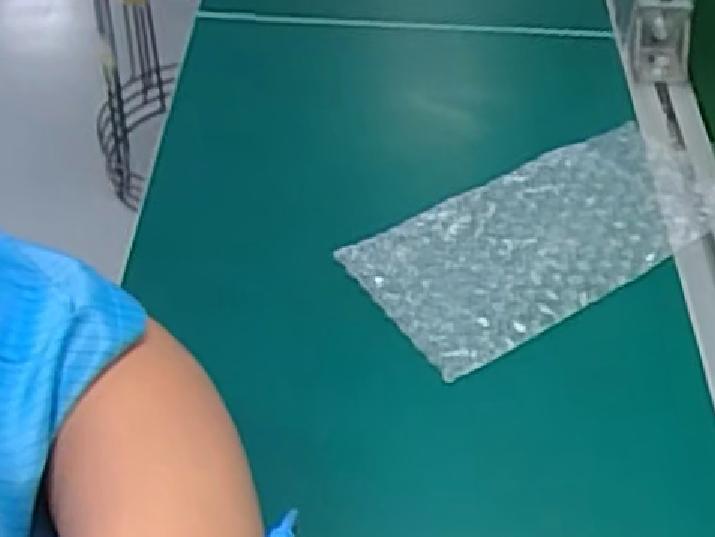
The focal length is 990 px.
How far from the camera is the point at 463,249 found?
531mm

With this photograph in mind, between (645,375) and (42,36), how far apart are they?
6.626ft

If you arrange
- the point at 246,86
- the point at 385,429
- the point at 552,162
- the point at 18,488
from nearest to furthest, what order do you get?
the point at 18,488, the point at 385,429, the point at 552,162, the point at 246,86

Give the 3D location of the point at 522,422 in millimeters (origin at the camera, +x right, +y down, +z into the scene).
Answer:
(78, 73, 467)

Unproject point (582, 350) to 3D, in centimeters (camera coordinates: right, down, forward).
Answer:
(11.1, 4.0, 48.7)

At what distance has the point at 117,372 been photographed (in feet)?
1.11

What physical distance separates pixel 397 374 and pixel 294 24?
308 millimetres

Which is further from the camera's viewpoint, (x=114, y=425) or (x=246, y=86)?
(x=246, y=86)

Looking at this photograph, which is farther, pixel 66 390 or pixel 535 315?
pixel 535 315

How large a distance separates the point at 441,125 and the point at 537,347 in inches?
7.94

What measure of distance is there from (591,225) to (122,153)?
1161 millimetres

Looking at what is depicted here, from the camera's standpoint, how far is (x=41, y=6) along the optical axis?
7.188 ft

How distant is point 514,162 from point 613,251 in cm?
8.8

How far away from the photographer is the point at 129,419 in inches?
13.13

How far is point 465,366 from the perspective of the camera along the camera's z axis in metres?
0.48

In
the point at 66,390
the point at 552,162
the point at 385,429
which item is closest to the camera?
the point at 66,390

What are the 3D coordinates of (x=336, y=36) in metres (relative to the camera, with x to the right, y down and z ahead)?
(-0.015, -0.160, 0.685)

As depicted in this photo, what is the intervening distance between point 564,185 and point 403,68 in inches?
6.19

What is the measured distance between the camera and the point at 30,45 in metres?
2.25

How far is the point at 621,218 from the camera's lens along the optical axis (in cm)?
55.1

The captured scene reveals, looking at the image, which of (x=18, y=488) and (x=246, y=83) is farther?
(x=246, y=83)

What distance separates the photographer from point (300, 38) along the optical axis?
677mm

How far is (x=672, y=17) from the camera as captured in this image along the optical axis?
25.66 inches
